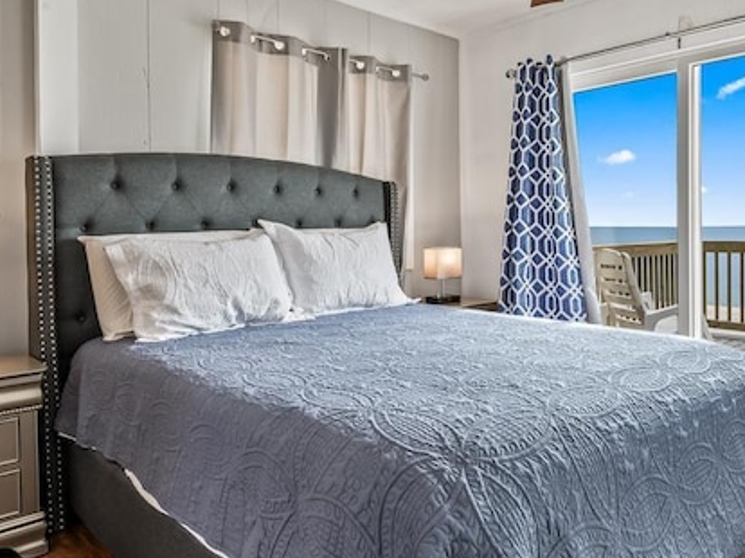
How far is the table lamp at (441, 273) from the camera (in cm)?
404.7
